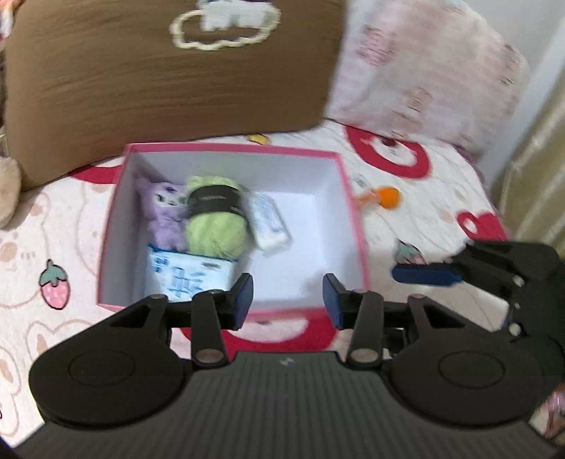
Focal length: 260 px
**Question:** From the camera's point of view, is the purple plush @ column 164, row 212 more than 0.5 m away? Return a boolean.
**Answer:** False

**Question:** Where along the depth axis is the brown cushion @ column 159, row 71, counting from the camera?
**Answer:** It's about 0.310 m away.

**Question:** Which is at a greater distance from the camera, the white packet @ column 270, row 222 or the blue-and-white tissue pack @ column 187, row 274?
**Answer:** The white packet lies farther out.

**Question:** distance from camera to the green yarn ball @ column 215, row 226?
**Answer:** It's 0.312 m away.

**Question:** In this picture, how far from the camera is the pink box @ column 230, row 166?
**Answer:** 0.359 m, roughly.

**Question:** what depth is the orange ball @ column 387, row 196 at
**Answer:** 0.451 m from the camera.

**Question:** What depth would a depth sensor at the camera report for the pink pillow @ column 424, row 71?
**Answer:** About 0.434 m.

